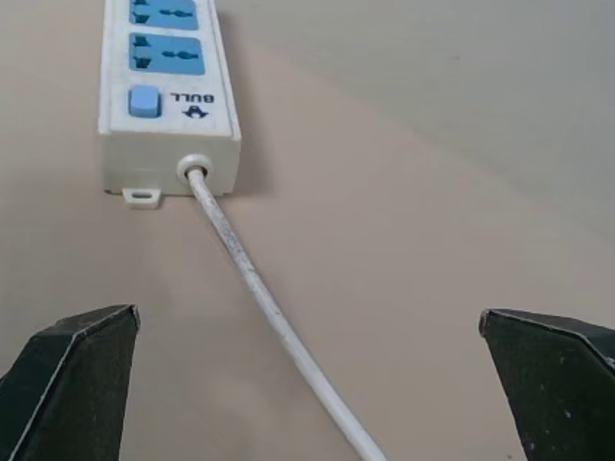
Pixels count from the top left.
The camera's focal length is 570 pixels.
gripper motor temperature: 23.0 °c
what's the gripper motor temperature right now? the gripper motor is at 23.0 °c.
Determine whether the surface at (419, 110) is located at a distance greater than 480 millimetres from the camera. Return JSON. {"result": false}
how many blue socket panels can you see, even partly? there are two blue socket panels in view.
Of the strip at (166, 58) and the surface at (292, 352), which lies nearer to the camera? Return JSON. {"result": "surface at (292, 352)"}
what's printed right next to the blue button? the word bull and a small logo are next to the blue button.
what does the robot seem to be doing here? probably reaching for a power strip or its cord
